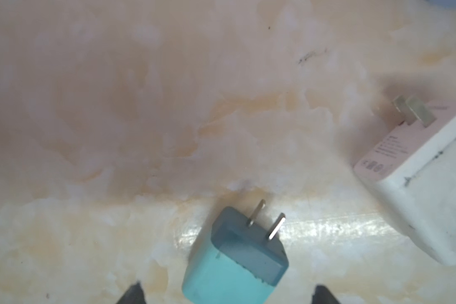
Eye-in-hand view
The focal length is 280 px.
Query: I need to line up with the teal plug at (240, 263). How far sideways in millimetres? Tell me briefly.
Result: Just about 7 millimetres right.
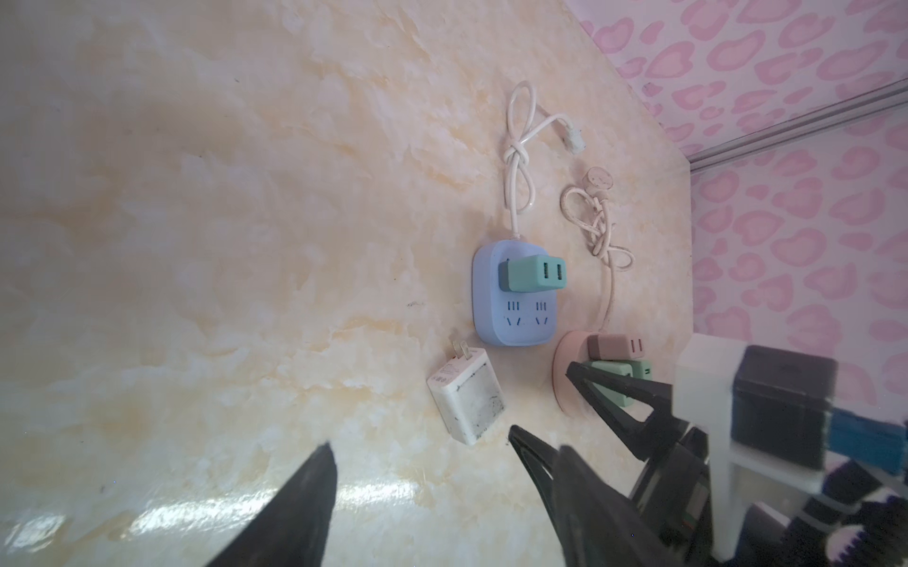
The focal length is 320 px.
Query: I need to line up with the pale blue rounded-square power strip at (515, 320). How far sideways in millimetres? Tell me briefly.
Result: Just about 70 millimetres right.
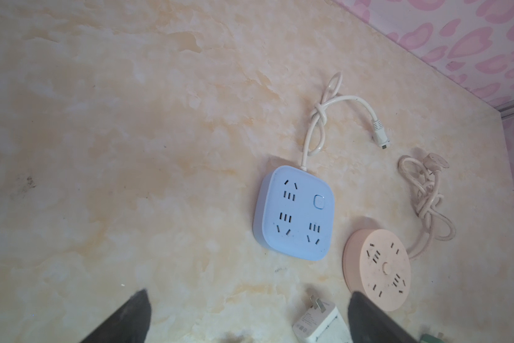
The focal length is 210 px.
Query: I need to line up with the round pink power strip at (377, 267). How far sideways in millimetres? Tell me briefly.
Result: Just about 174 millimetres right.
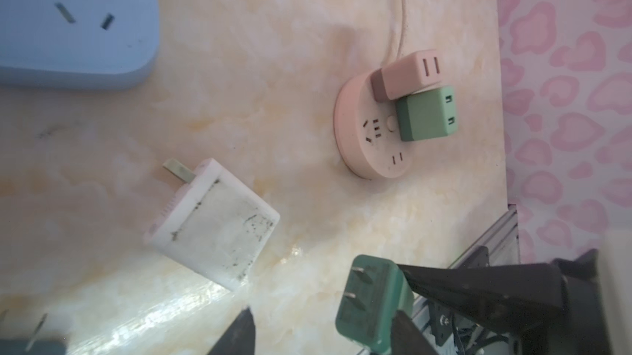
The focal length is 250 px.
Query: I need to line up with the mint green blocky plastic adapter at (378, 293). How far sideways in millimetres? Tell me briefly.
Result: Just about 26 millimetres right.
